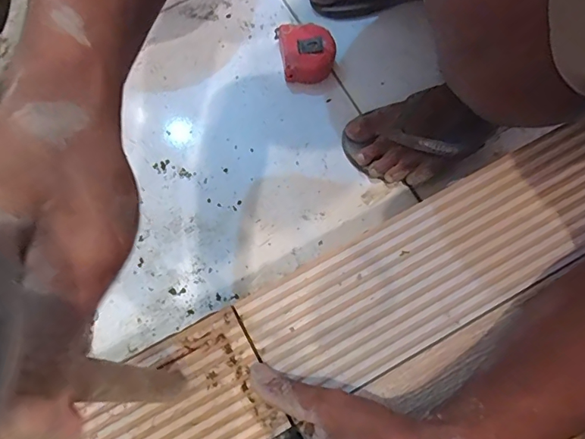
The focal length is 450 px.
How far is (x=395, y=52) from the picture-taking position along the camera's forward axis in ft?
2.07

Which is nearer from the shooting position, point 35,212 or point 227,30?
point 35,212

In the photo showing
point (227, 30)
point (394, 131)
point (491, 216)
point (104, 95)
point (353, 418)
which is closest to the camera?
point (104, 95)

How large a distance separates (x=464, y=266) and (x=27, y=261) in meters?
0.32

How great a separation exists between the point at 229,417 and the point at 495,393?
183mm

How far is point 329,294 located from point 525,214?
0.583 feet

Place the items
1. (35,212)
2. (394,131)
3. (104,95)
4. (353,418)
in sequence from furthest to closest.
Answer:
(394,131) > (353,418) > (104,95) > (35,212)

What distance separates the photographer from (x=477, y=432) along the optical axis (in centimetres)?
27.7

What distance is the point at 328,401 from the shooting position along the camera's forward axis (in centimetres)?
30.3

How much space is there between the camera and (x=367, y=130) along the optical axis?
57.5 cm

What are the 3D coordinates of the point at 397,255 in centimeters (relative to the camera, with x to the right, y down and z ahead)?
(8.5, 2.9, 36.8)

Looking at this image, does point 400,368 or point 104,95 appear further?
point 400,368

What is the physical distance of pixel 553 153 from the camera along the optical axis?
0.40 metres

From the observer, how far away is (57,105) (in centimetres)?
16.0

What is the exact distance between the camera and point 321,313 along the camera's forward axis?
35.4 cm

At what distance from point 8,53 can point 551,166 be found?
1.623 feet

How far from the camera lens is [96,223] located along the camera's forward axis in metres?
0.15

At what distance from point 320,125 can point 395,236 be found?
0.28 m

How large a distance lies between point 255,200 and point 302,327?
25.6 cm

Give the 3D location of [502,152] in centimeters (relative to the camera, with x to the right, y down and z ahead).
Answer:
(28.1, -9.0, 62.0)

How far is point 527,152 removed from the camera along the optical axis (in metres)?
0.40

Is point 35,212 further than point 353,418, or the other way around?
point 353,418

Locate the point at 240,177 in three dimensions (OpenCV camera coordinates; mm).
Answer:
(-68, -55, 583)
